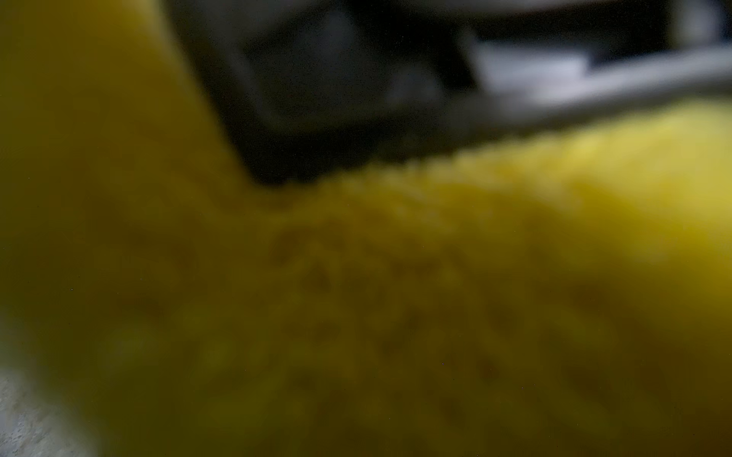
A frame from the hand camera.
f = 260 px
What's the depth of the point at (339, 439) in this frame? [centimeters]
~3.5 cm
